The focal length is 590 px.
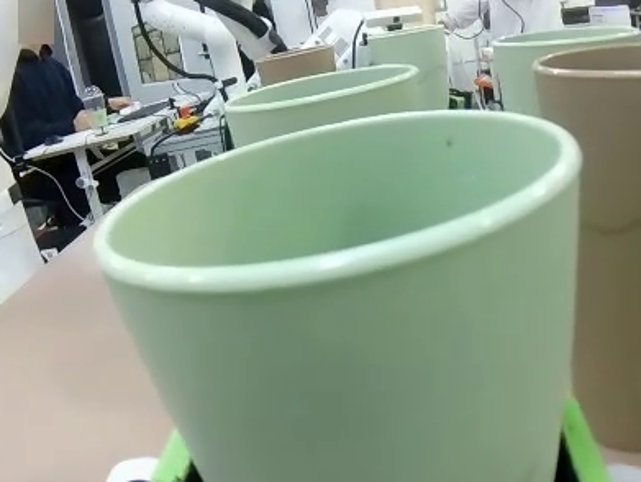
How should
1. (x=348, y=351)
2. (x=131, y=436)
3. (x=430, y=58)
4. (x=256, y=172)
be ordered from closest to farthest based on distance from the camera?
(x=348, y=351)
(x=256, y=172)
(x=131, y=436)
(x=430, y=58)

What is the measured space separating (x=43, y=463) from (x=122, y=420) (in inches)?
2.15

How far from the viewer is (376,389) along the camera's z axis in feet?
0.227

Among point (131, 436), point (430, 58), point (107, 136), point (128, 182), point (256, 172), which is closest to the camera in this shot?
point (256, 172)

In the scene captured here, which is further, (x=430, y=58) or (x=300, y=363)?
(x=430, y=58)

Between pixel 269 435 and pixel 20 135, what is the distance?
3000mm

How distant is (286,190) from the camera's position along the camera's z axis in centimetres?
12.9

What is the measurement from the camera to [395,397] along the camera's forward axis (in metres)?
0.070

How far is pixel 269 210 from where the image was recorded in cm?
12.8

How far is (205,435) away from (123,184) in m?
2.733

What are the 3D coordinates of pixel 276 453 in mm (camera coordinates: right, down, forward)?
(-6, 29, 77)

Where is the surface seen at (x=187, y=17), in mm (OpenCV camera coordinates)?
(-525, -871, 2139)

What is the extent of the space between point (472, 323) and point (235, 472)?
0.142 ft

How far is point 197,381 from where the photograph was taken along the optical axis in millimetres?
76

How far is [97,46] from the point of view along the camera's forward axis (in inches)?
246.74

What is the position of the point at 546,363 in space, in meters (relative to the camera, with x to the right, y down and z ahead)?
(0.032, 0.018, 0.078)

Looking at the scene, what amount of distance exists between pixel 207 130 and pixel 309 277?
2329 mm

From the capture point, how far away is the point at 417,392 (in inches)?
2.75

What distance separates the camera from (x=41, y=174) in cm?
263.3

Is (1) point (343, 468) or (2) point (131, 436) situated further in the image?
(2) point (131, 436)

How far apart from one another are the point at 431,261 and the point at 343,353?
15 millimetres

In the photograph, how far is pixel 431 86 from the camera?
0.628 meters

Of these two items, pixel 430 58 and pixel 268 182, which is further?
pixel 430 58
